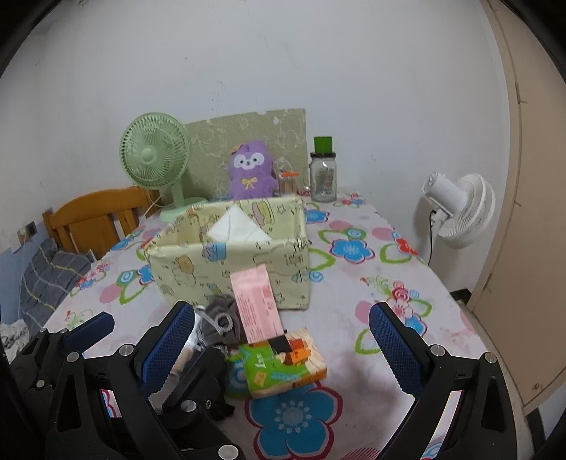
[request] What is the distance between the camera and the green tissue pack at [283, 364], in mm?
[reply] 173
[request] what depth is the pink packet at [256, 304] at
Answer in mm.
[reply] 214
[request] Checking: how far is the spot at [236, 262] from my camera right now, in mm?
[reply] 226
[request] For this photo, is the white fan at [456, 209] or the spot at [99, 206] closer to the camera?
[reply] white fan at [456, 209]
